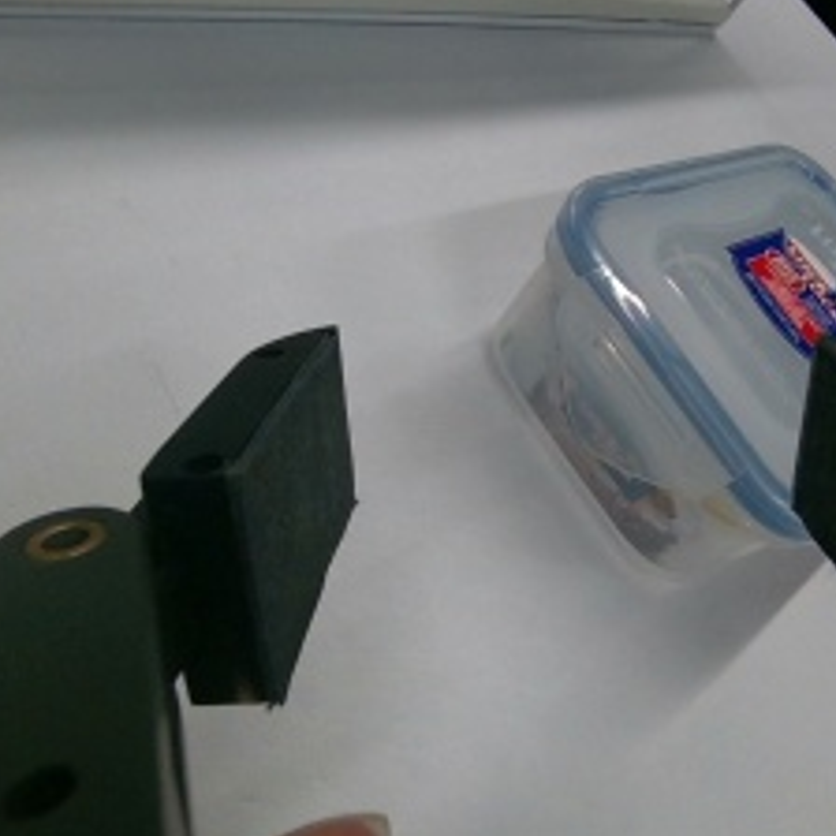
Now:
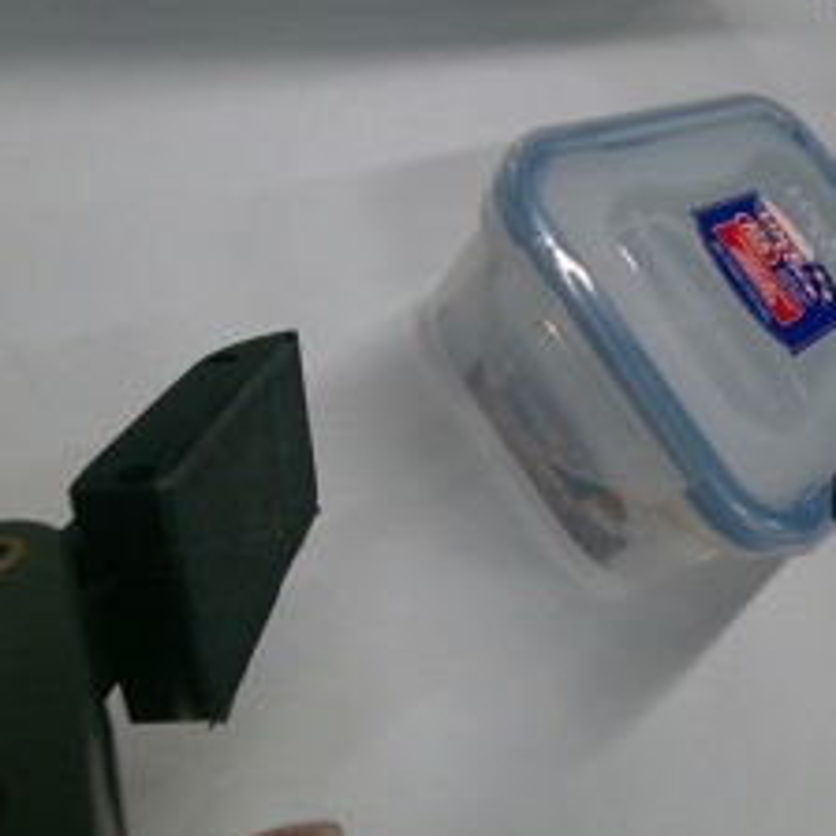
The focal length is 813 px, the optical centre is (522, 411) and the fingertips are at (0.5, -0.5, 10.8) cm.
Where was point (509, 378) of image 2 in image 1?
[569, 393]
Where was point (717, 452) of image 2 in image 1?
[757, 451]
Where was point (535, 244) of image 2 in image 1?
[594, 274]
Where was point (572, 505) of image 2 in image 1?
[626, 506]
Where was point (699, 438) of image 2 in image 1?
[740, 439]
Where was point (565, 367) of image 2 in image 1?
[621, 379]
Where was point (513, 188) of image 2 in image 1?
[573, 227]
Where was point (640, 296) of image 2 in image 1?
[685, 319]
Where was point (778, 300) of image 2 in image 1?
[805, 323]
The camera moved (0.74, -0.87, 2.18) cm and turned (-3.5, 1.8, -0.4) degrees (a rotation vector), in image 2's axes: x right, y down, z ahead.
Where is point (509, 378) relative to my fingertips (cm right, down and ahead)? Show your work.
Match in image 1: (569, 393)
Lens distortion: small
Without the rotation = (569, 393) rotated by (3.5, -1.8, 0.4) degrees = (544, 343)
Disparity in x = 544 - 509 = 35 px
Pixels from centre = 544 - 522 = 22 px
Depth = (focal length * move right - pixels from centre * move ahead) / disparity = (813 * 0.74 - 22 * 2.18) / 35 = (601.62 - 47.96) / 35 = 553.66 / 35 = 15.8 cm
Right of the camera = (x - centre x) * depth / focal length = (509 - 522) * 15.8 / 813 = -0.3 cm
Down from the camera = (y - centre y) * depth / focal length = (378 - 411) * 15.8 / 813 = -0.6 cm
From the fingertips = (right, down, depth) - fingertips = (-0.3, -0.6, 15.8) - (0.5, -0.5, 10.8) = (-0.8, -0.1, 5.0) cm
Is that point where the fingertips would close? no
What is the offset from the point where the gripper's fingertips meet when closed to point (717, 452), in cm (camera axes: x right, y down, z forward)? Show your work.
Match in image 1: (757, 451)
Lens distortion: small
Without the rotation = (757, 451) rotated by (3.5, -1.8, 0.4) degrees = (729, 403)
Disparity in y = 403 - 452 = -49 px
Pixels from centre = 403 - 411 = -8 px
Depth = (focal length * move down - pixels from centre * move ahead) / disparity = (813 * (-0.87) - (-8) * 2.18) / (-49) = (-707.31 - (-17.44)) / (-49) = -689.87 / (-49) = 14.1 cm
Right of the camera = (x - centre x) * depth / focal length = (717 - 522) * 14.1 / 813 = 3.4 cm
Down from the camera = (y - centre y) * depth / focal length = (452 - 411) * 14.1 / 813 = 0.7 cm
From the fingertips = (right, down, depth) - fingertips = (3.4, 0.7, 14.1) - (0.5, -0.5, 10.8) = (2.9, 1.2, 3.3) cm
Is that point where the fingertips would close? no
